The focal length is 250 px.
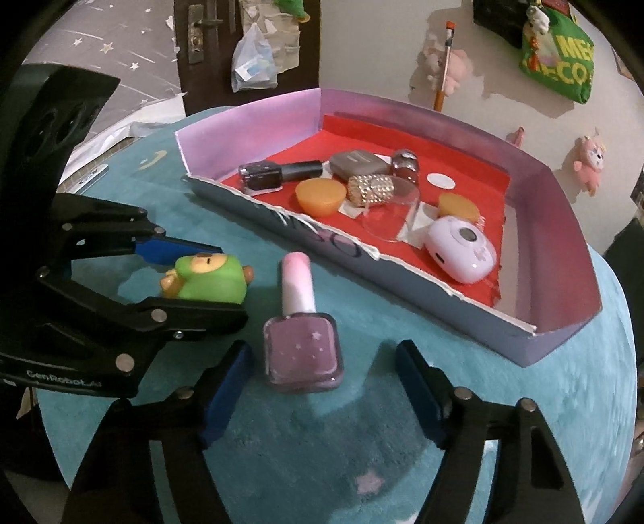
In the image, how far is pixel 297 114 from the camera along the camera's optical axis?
265 mm

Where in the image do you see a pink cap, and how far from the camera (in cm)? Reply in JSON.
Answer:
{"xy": [297, 282], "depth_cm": 12.7}

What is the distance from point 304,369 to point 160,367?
0.085 metres

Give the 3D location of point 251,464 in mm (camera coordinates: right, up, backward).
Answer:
(-32, -83, -85)

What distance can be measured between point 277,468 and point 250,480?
1.5cm

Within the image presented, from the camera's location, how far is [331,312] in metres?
0.136

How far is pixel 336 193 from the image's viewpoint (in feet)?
0.568

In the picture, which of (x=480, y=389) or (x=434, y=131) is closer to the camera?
(x=480, y=389)

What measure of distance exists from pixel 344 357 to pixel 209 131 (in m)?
0.227

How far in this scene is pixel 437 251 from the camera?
143mm

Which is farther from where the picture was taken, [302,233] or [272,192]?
[272,192]

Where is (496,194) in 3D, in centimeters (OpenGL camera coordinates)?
(19.5, 9.5, -21.5)

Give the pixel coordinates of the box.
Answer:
(543, 339)

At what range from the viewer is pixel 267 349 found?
0.341ft

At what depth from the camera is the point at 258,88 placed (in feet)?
2.400

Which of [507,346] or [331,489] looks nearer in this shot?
[331,489]

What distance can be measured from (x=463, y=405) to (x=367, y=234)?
133 millimetres

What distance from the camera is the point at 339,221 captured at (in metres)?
0.181

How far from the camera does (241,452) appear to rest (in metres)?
0.088
